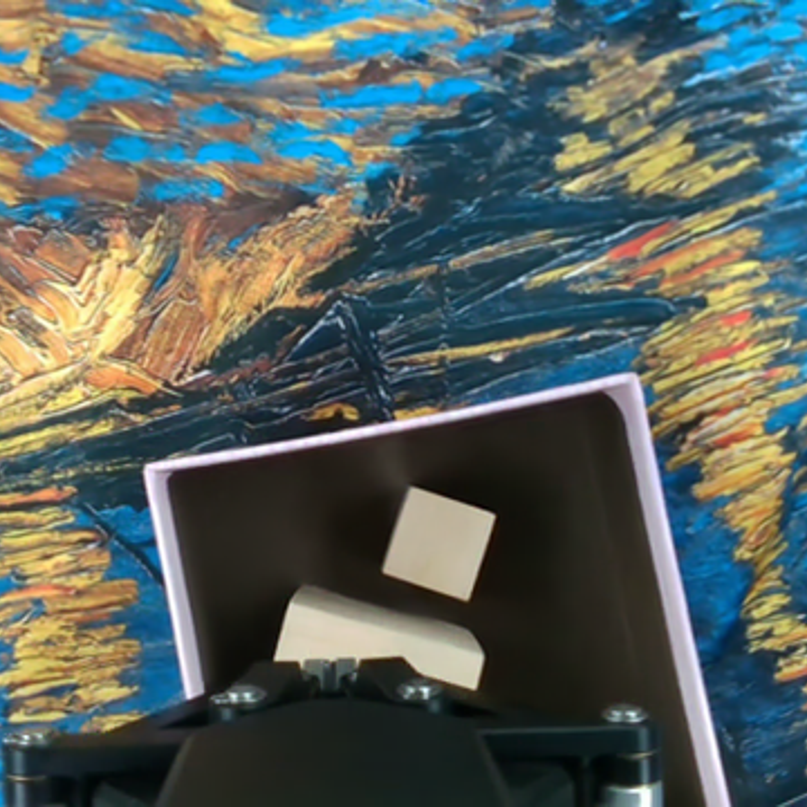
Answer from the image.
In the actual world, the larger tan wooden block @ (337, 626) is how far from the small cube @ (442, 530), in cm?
5.2 cm
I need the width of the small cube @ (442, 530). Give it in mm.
29 mm
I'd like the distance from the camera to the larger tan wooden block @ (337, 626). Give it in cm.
30.5 cm
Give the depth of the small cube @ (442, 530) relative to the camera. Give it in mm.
334 mm
